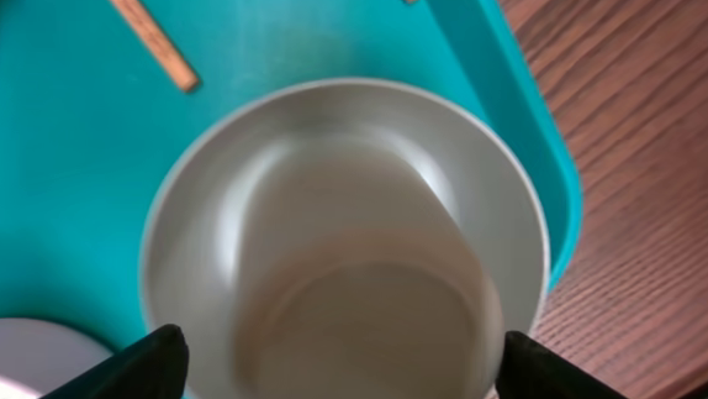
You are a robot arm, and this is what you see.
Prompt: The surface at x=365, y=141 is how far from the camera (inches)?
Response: 5.8

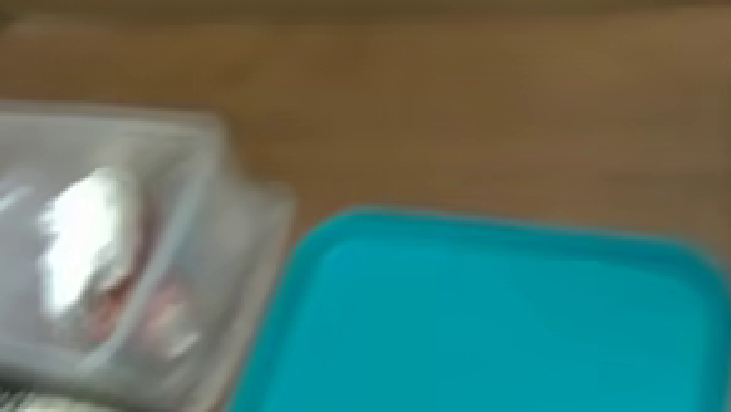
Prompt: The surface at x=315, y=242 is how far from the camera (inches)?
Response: 23.4

